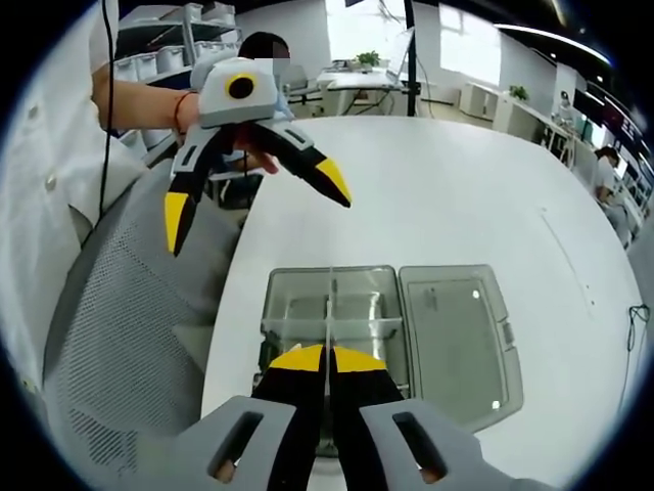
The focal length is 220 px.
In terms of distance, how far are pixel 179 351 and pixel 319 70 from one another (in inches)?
179.57

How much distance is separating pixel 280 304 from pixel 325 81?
81.25 inches

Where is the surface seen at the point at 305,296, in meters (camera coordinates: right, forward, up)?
(-0.025, 0.231, -0.050)

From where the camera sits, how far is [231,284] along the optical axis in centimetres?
25.0

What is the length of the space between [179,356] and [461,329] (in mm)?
300

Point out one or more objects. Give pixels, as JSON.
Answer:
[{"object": "clear divider", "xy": [330, 298]}]

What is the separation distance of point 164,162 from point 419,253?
34.7cm

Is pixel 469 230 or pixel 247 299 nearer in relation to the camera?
pixel 247 299

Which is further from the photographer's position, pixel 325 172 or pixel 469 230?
pixel 469 230

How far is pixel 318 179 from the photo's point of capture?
0.630ft

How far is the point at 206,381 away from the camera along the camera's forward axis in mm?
173

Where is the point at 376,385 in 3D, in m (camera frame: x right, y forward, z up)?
(0.018, 0.069, -0.051)

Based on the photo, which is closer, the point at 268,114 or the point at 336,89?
the point at 268,114

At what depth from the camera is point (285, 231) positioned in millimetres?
298

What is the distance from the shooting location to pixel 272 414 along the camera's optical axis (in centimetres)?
4.9

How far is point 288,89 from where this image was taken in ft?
9.201

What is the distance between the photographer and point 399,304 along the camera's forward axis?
6.93 inches

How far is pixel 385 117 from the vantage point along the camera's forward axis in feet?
1.994
